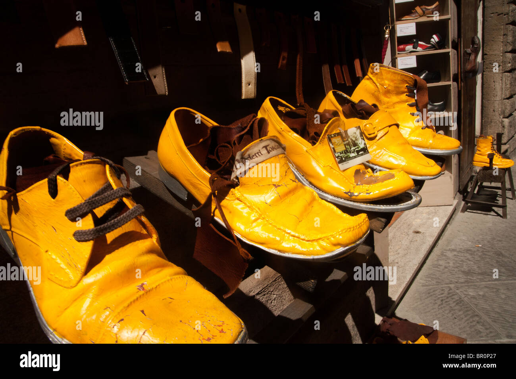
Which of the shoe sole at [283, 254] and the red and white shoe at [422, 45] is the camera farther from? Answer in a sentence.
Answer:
When the shoe sole at [283, 254] and the red and white shoe at [422, 45] are compared by camera distance, the farther is the red and white shoe.
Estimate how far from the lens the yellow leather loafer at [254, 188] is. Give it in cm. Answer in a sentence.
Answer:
Looking through the camera, the yellow leather loafer at [254, 188] is about 49.0 centimetres away.
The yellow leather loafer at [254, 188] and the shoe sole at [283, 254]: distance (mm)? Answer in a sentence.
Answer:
The direct distance between the yellow leather loafer at [254, 188] and the shoe sole at [283, 254] works out to 98 millimetres.
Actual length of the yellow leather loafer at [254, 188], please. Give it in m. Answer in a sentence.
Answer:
At full length, the yellow leather loafer at [254, 188] measures close to 0.304 metres.
